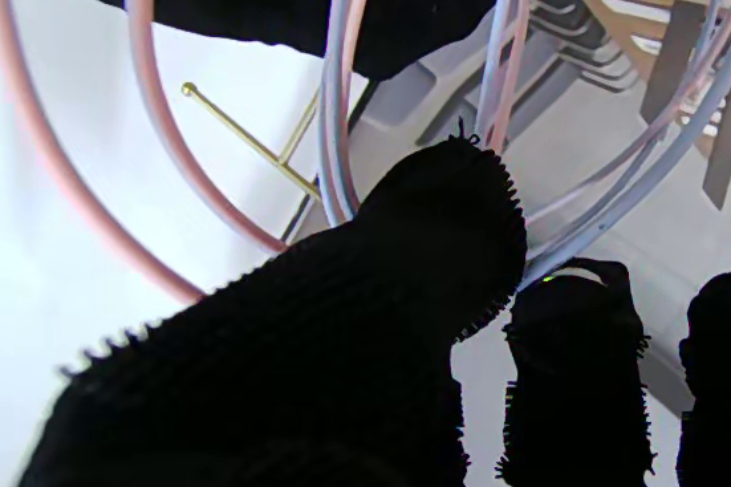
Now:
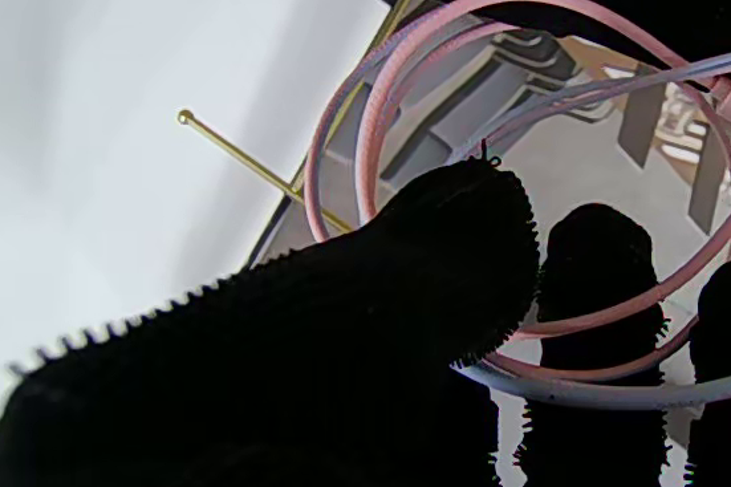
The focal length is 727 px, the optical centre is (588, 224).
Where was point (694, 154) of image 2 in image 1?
[713, 127]
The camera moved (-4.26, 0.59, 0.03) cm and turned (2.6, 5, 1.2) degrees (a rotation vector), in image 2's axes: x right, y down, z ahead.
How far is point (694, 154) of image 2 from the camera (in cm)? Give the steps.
Same point in image 1: (713, 127)
Lens distortion: small
Without the rotation = (713, 127) rotated by (-2.6, -5, -1.2) degrees = (646, 159)
Disparity in x = 646 - 694 = -48 px
Pixels from centre = 646 - 588 = 58 px
Depth = (focal length * move right - pixels from centre * move ahead) / disparity = (727 * (-4.26) - 58 * 0.03) / (-48) = (-3097.02 - 1.74) / (-48) = -3098.76 / (-48) = 64.6 cm
